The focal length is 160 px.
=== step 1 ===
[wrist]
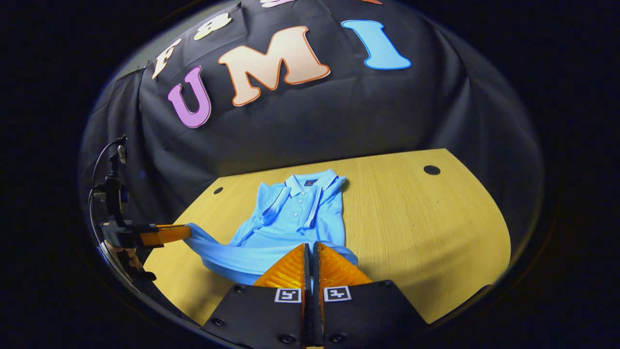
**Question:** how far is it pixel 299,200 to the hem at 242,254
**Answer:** 24.3 cm.

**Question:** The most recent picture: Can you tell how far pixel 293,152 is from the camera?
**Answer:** 56.3 cm.

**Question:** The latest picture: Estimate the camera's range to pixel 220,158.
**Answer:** 62.3 cm.

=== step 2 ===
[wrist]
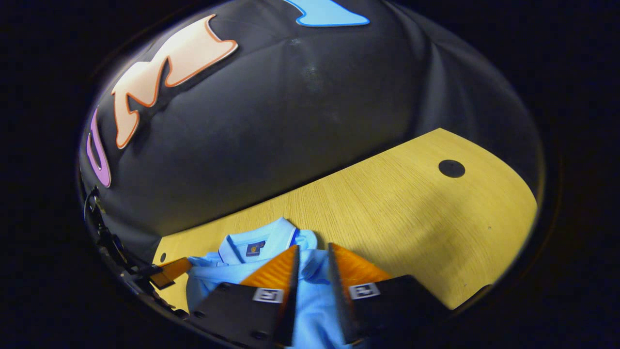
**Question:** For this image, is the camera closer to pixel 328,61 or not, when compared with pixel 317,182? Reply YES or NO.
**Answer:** YES.

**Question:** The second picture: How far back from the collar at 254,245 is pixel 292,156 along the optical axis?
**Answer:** 5.4 cm.

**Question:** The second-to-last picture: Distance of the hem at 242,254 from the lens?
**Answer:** 15.1 cm.

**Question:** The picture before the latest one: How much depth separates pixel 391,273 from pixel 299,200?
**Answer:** 20.8 cm.

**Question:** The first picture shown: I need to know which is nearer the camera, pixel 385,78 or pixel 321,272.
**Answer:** Pixel 321,272.

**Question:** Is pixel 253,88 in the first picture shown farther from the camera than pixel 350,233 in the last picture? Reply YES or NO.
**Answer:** YES.

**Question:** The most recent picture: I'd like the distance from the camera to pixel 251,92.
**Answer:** 19.6 cm.

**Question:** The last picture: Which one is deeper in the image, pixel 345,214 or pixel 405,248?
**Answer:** Pixel 345,214.

